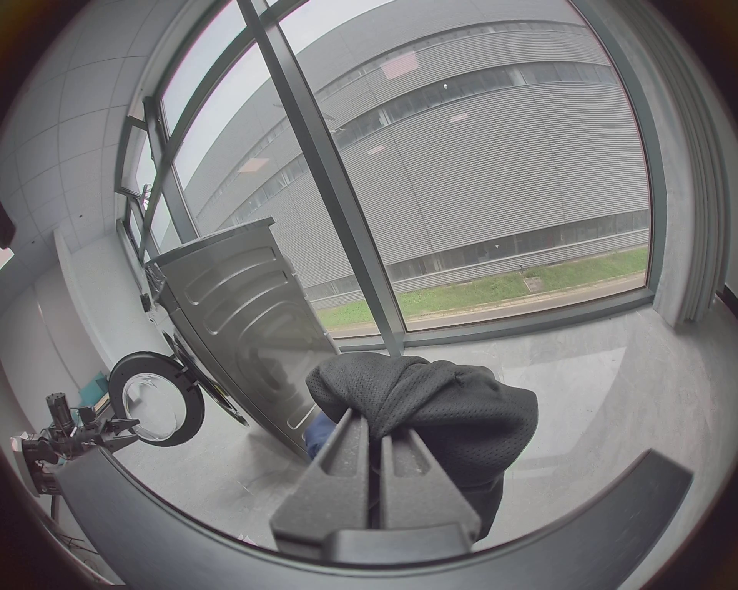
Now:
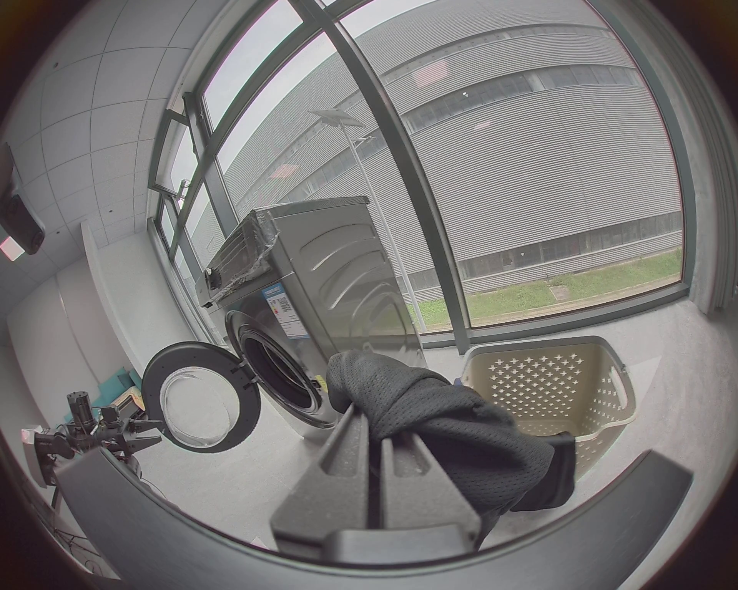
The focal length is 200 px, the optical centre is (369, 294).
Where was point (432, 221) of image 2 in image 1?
[350, 232]
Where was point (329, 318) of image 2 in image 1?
[213, 341]
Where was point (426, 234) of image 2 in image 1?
[345, 245]
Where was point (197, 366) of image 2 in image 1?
[148, 373]
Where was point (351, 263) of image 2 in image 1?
[241, 289]
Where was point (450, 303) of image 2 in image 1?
[375, 310]
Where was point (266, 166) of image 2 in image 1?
[214, 175]
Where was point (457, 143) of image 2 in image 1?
[380, 148]
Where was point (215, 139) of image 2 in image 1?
[171, 144]
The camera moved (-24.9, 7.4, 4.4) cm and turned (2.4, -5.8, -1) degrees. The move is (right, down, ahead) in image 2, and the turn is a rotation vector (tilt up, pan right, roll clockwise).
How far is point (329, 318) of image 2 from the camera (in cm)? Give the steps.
Same point in image 1: (213, 341)
Lens distortion: too large to triangulate
Estimated depth ≈ 37.3 cm
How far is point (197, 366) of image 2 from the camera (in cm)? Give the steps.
Same point in image 1: (148, 373)
Lens distortion: too large to triangulate
Estimated depth ≈ 53.1 cm
